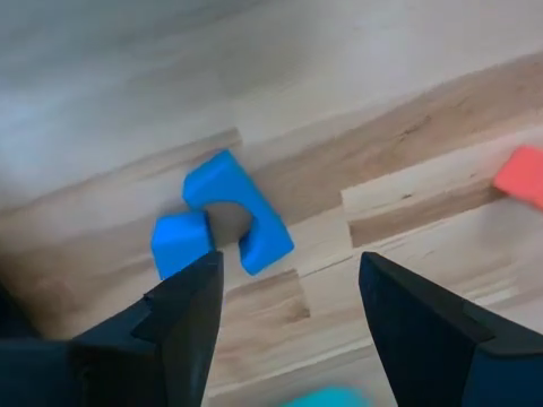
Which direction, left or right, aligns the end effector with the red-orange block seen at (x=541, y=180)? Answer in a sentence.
I'm going with right.
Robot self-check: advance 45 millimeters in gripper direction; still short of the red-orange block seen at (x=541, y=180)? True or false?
true
